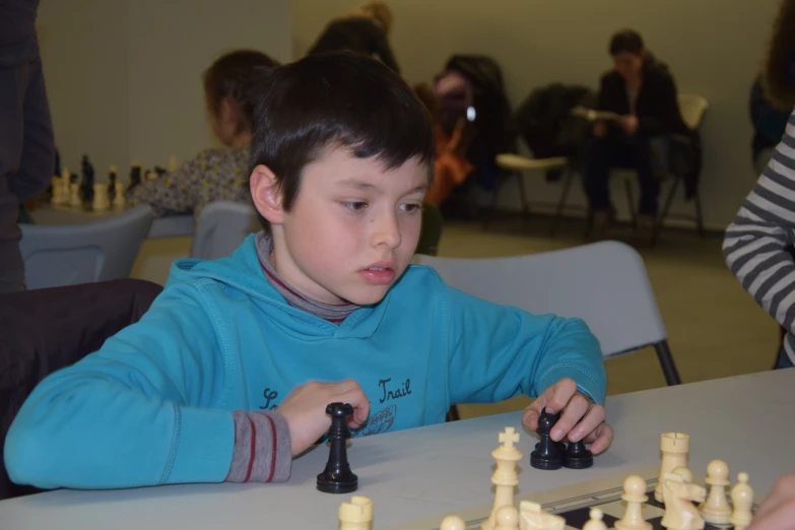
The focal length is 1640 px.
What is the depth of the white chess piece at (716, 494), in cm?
122.0
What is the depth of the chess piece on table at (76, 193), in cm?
384.1
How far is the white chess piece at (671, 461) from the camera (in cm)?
129.6
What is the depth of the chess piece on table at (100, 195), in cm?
373.0
